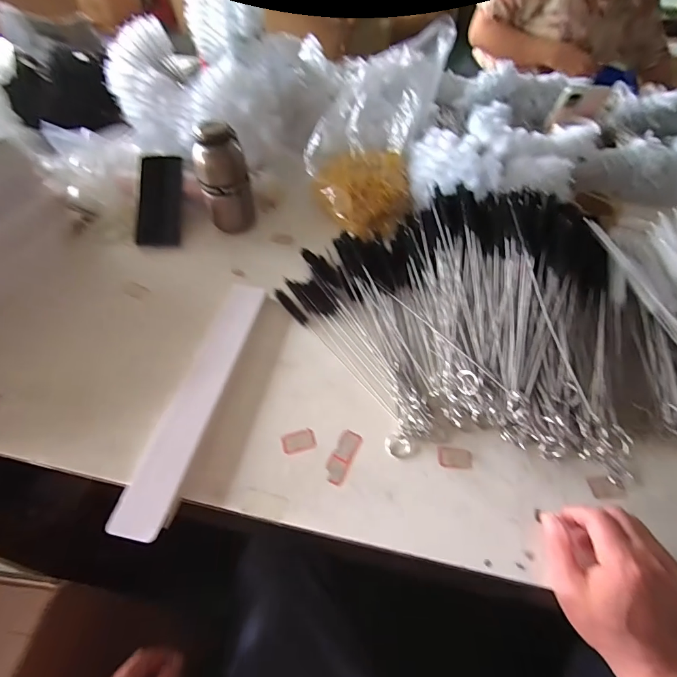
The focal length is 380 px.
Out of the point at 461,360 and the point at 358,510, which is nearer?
the point at 358,510

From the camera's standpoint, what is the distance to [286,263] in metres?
0.603

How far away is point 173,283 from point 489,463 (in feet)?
1.693

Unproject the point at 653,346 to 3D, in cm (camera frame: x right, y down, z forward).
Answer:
(38.6, 1.0, 46.5)

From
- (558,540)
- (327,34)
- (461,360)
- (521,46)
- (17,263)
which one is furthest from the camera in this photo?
(327,34)

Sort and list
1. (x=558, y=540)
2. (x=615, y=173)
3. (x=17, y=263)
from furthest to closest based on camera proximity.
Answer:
1. (x=615, y=173)
2. (x=17, y=263)
3. (x=558, y=540)

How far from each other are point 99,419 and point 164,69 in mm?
630

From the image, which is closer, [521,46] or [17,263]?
[17,263]

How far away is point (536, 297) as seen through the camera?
0.458 meters

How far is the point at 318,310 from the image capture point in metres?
0.546

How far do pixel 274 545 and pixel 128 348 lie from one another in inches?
13.36

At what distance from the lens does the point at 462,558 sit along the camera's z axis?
368 millimetres

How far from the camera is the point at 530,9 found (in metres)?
0.944

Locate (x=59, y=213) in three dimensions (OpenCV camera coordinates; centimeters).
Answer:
(-43.2, -19.4, 60.3)

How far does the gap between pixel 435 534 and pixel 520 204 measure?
0.418m

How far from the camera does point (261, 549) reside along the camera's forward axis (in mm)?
531

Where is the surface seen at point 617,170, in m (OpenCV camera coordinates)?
(0.491, -0.294, 0.668)

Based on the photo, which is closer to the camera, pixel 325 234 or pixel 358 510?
pixel 358 510

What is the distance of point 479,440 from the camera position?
1.435 feet

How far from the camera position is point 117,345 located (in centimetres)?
53.8

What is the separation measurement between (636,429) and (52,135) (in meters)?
0.909

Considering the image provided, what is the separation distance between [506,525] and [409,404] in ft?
0.501

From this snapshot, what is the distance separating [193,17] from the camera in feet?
2.235
